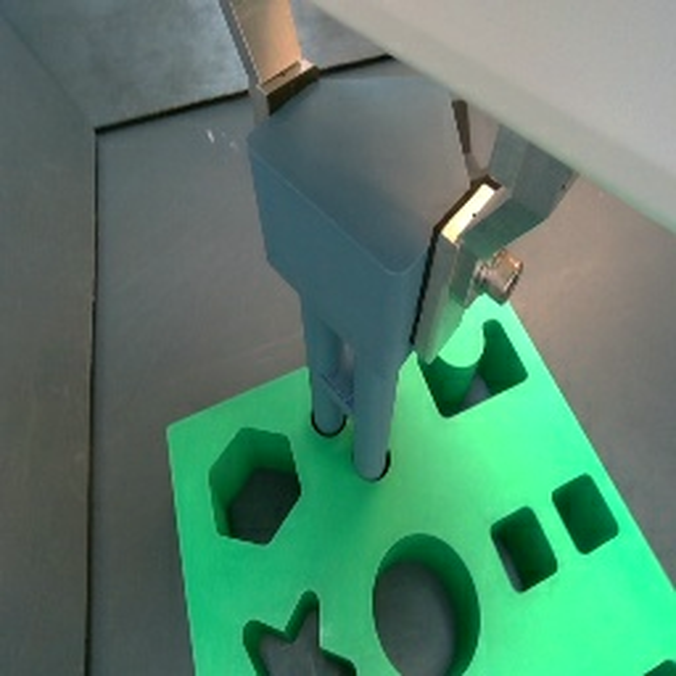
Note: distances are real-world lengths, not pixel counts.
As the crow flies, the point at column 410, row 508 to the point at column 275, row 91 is 170 millimetres.
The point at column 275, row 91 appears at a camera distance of 138 millimetres.
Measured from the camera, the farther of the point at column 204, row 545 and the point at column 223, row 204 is the point at column 223, row 204.
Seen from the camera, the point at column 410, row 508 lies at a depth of 226 millimetres.
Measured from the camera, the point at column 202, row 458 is 241 millimetres away.
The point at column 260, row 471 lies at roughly 285 millimetres from the camera.
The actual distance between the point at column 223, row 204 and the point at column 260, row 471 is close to 209 millimetres.
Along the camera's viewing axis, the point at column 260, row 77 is 137 millimetres out.
